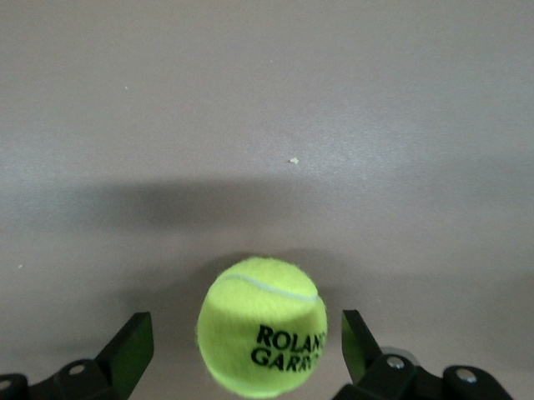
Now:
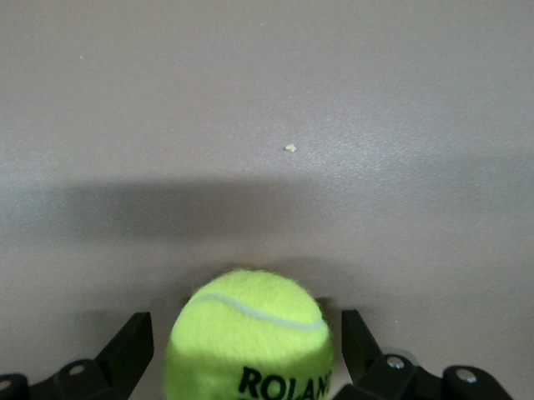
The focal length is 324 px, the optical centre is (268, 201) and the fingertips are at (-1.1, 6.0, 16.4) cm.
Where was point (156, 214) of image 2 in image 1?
[171, 210]
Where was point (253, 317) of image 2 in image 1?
[266, 290]
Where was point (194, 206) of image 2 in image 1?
[207, 204]
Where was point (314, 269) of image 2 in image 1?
[312, 258]
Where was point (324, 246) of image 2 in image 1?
[320, 239]
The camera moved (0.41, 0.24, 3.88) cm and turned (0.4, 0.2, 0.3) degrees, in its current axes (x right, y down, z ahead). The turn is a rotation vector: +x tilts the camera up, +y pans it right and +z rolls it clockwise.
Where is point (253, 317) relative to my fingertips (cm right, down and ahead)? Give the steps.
Match in image 1: (266, 290)
Lens distortion: small
Without the rotation = (266, 290) rotated by (-0.4, -0.2, -0.3) degrees = (265, 292)
Parallax in y = 292 − 317 = -25 px
Pixels from centre = 292 − 201 = 91 px
Depth = (focal length × move down − pixels from centre × move ahead) ÷ parallax = (324 × 0.24 − 91 × 3.88) ÷ (-25) = (77.76 − 353.08) ÷ (-25) = -275.32 ÷ (-25) = 11.0 cm
Right of the camera = (x − centre x) × depth ÷ focal length = (253 − 268) × 11.0 ÷ 324 = -0.5 cm
Down from the camera = (y − centre y) × depth ÷ focal length = (317 − 201) × 11.0 ÷ 324 = 3.9 cm
From the fingertips = (right, down, depth) − fingertips = (-0.5, 3.9, 11.0) − (-1.1, 6.0, 16.4) = (0.6, -2.1, -5.4) cm
Would the fingertips close on that exact spot? no
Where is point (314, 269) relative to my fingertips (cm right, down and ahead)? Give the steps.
Match in image 1: (312, 258)
Lens distortion: small
Without the rotation = (312, 258) rotated by (-0.4, -0.2, -0.3) degrees = (311, 260)
Parallax in y = 260 − 269 = -9 px, too small to triangulate
Depth ≈ 15.9 cm
Right of the camera = (x − centre x) × depth ÷ focal length = (314 − 268) × 15.9 ÷ 324 = 2.3 cm
Down from the camera = (y − centre y) × depth ÷ focal length = (269 − 201) × 15.9 ÷ 324 = 3.3 cm
From the fingertips = (right, down, depth) − fingertips = (2.3, 3.3, 15.9) − (-1.1, 6.0, 16.4) = (3.4, -2.7, -0.5) cm
Would the fingertips close on that exact spot? no
